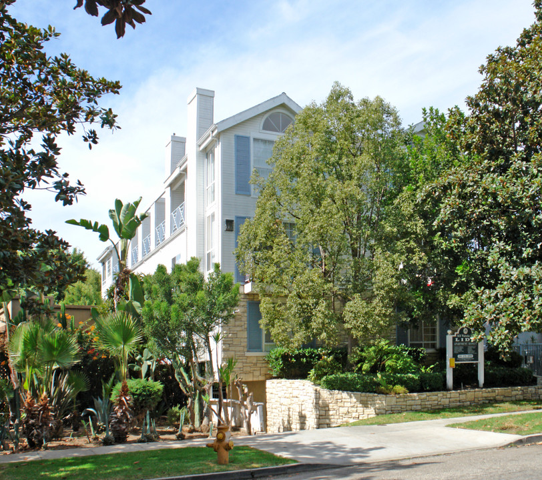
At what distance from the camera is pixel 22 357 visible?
12750mm

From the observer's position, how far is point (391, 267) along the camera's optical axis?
52.5 ft

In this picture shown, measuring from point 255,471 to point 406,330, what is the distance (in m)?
12.0

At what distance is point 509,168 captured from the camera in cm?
1410

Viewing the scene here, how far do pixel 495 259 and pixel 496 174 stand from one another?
2.23 meters

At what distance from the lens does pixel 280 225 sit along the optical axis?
17797 millimetres

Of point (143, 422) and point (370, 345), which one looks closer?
point (143, 422)

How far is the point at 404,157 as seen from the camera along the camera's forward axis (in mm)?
18781

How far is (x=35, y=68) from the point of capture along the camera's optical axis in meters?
10.0

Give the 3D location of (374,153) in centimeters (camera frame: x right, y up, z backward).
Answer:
(341, 286, -1742)

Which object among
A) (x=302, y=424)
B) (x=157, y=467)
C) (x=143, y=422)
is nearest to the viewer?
(x=157, y=467)

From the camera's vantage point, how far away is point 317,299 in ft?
52.4

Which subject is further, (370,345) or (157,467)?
(370,345)

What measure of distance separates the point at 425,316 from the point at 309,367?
4.47 metres

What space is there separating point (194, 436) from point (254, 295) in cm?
618

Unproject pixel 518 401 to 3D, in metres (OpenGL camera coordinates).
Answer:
(8.36, -5.47, -17.94)

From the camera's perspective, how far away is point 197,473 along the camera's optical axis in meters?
8.88

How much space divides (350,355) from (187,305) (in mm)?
5921

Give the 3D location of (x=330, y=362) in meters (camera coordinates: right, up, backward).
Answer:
(1.96, -4.06, -17.58)

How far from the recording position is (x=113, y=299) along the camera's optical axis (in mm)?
18406

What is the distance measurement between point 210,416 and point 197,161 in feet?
36.0

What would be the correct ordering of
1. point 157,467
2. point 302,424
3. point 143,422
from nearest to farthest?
point 157,467, point 143,422, point 302,424

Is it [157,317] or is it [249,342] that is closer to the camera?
[157,317]
